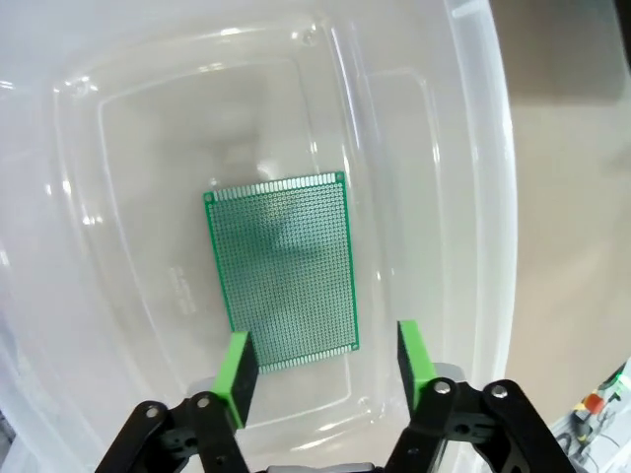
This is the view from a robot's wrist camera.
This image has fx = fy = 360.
(1) What's the PCB's width (mm)? No need to be exact. Return JSON.
Solution: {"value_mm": 81}
(2) From where this photo was taken, how far away is the PCB (mm)? No need to be exact. Return JSON.
Solution: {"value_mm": 212}
